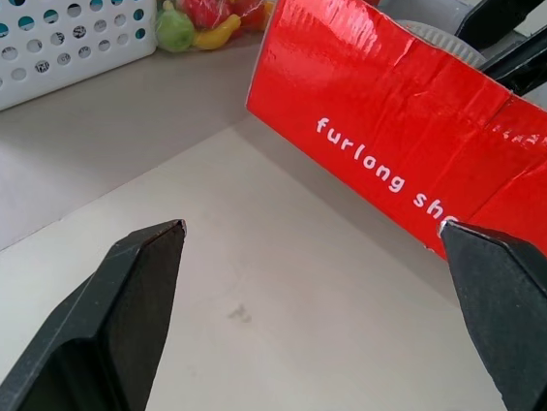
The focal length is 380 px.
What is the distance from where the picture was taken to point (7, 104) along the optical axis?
0.248m

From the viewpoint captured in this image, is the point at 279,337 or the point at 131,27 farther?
the point at 131,27

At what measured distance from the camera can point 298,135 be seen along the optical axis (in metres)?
0.212

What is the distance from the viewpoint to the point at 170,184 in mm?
239

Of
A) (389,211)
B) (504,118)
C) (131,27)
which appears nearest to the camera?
(504,118)

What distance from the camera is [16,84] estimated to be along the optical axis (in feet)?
0.799

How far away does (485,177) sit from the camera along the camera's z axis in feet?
0.532

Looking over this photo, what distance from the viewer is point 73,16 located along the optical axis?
23.9 centimetres

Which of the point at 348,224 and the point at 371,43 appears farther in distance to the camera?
the point at 348,224

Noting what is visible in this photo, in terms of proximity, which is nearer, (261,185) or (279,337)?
(279,337)

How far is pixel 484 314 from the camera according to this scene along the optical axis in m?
0.079

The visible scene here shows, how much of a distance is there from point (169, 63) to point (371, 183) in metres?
0.198

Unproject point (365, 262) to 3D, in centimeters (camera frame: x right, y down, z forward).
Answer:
(5.3, 3.3, 21.9)

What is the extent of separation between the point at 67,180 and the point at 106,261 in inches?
7.27

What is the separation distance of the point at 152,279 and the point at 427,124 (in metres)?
0.140

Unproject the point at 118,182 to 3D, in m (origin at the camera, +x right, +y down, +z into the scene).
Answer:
(-0.095, -0.014, 0.236)

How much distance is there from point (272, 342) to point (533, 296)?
140 mm

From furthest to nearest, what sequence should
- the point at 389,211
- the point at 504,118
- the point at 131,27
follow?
the point at 131,27, the point at 389,211, the point at 504,118

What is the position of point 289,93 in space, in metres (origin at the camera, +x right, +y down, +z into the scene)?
(0.009, -0.060, 0.204)

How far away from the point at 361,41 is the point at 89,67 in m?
0.197

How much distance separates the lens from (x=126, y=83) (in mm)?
285

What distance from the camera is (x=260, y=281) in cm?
20.6

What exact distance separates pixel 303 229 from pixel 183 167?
3.44 inches
